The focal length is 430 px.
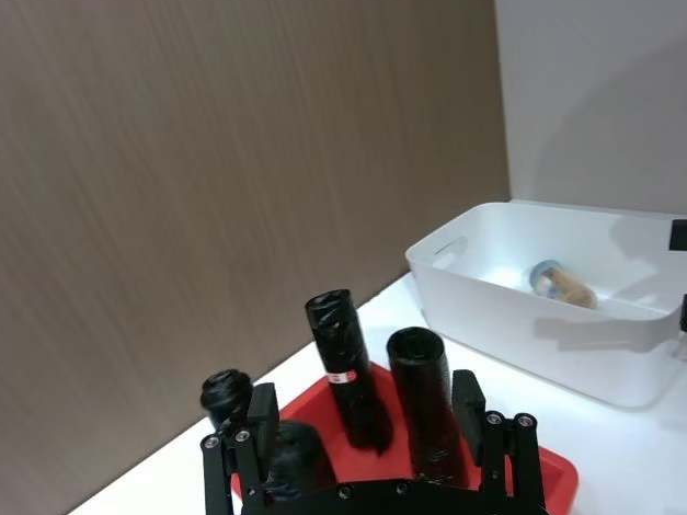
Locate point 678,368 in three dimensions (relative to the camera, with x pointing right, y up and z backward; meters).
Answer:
(0.349, -0.116, -0.444)

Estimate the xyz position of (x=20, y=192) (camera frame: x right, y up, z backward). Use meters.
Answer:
(-0.294, 0.059, -0.390)

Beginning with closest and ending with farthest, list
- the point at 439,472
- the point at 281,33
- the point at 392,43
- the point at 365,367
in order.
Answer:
the point at 439,472 < the point at 365,367 < the point at 281,33 < the point at 392,43

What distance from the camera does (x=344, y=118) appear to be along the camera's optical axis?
606 millimetres

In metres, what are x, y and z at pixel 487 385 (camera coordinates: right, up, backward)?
(0.162, -0.144, -0.487)

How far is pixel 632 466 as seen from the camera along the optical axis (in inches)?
14.58

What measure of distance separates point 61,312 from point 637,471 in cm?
55.0

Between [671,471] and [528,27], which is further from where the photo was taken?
[528,27]

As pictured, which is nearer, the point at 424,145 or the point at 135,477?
the point at 135,477

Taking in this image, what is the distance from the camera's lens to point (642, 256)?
1.679ft

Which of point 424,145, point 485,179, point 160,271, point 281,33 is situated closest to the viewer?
point 160,271

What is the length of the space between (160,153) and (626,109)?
71.9 cm

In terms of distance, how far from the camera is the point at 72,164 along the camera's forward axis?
0.412 meters

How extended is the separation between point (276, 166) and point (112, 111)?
0.195m

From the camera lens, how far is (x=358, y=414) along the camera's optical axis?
1.394 ft

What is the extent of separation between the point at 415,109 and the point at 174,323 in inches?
19.15

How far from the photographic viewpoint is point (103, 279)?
44.9 centimetres

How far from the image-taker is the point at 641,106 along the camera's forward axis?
68.1cm

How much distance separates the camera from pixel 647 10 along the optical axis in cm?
62.1

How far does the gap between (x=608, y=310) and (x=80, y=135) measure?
63.0cm

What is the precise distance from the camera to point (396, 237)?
0.723 metres

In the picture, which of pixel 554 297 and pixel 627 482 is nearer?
pixel 627 482

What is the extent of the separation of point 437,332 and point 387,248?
0.181 m
